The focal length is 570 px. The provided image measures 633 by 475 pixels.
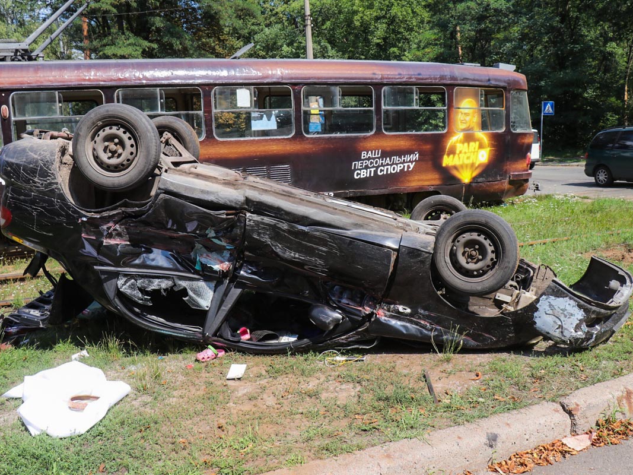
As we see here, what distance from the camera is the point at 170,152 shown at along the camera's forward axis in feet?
17.6

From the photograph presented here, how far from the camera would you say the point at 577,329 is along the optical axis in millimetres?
4159

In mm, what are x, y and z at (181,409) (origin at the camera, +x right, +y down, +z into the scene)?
(-898, 1145, 3761)

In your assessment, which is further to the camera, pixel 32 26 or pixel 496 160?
pixel 32 26

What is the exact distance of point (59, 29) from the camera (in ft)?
36.4

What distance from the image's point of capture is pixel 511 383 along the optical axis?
3.97 m

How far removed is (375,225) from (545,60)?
3077 cm

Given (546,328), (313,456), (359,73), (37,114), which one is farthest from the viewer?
(359,73)

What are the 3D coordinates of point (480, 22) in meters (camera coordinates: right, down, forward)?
(9.52, -12.47, 33.23)

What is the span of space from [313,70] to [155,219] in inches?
248

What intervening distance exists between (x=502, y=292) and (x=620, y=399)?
115 centimetres

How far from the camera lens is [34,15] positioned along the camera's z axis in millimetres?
36080

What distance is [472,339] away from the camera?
4.39 metres

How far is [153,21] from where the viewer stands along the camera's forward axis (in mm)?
24293

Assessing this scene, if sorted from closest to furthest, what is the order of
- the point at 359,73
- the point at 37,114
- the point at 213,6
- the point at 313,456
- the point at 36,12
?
the point at 313,456 → the point at 37,114 → the point at 359,73 → the point at 213,6 → the point at 36,12

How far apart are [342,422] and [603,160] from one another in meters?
16.1

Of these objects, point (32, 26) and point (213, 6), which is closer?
point (213, 6)

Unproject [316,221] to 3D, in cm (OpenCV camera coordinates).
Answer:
(0, -12, 417)

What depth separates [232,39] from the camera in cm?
2967

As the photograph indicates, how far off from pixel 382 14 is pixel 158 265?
2583 cm

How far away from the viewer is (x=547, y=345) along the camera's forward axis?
462 cm

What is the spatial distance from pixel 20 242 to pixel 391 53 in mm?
25870

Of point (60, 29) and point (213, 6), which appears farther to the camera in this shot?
point (213, 6)
